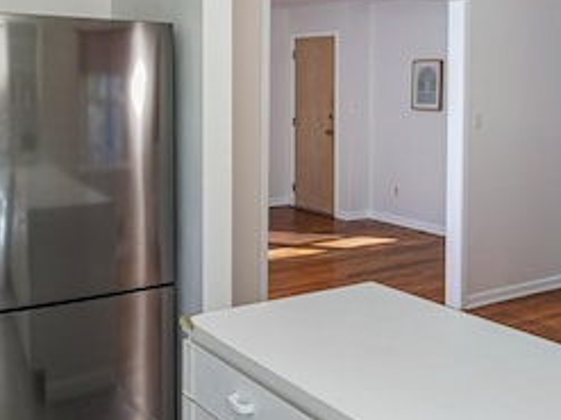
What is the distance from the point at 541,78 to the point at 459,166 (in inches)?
38.5

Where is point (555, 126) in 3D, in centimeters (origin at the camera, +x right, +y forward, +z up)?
(191, 555, 57)

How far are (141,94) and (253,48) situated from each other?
130 cm

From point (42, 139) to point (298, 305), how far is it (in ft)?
3.79

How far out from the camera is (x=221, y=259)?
2.91 m

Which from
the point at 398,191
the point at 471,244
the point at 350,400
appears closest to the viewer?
the point at 350,400

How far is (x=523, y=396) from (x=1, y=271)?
1.81 metres

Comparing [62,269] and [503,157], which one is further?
[503,157]

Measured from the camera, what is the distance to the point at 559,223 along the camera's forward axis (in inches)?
223

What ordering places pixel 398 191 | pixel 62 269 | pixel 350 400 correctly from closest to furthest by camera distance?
pixel 350 400 → pixel 62 269 → pixel 398 191

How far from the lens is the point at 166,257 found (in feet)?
9.52

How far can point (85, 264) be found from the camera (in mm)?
2698

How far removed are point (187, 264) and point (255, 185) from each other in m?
1.12

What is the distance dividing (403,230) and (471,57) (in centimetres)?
320

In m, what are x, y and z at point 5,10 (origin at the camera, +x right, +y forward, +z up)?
(-1.11, 3.30, 0.80)

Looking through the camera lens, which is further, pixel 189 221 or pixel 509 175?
pixel 509 175

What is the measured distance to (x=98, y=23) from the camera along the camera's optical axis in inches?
106

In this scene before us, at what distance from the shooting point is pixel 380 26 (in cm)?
827

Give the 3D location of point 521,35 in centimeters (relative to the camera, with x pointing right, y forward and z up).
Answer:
(159, 532, 114)

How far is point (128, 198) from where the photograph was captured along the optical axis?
2.78 metres

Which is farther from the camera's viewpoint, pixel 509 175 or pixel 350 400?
pixel 509 175

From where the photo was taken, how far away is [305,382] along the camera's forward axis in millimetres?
1350

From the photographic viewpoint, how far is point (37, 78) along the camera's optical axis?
2584mm
